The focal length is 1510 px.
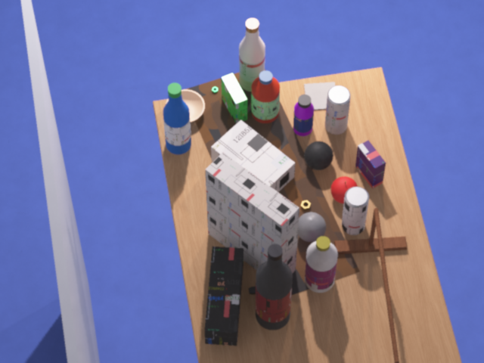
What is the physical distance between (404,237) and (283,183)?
30.2 cm

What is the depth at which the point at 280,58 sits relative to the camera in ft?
15.518

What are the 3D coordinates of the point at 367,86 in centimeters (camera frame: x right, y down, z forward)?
(29.8, -22.6, 358.2)

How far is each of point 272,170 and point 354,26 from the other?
1507mm

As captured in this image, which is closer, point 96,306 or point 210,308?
point 210,308

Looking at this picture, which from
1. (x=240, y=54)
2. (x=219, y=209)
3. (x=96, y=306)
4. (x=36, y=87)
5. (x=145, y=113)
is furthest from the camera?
(x=145, y=113)

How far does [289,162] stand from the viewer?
133.86 inches

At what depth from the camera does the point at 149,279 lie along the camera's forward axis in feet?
14.246

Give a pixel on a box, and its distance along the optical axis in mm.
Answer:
[370, 164], 3378 mm

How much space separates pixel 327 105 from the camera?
3430 mm

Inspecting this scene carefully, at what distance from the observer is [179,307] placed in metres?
4.297

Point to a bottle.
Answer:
[303,116]

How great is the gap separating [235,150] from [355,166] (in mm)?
284

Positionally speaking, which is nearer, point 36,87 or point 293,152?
point 36,87

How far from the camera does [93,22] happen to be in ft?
15.754

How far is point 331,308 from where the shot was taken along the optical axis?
129.52 inches

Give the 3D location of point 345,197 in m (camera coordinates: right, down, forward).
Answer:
(0.225, 0.035, 3.279)

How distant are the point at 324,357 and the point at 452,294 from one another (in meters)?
1.166

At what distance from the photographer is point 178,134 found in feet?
11.189
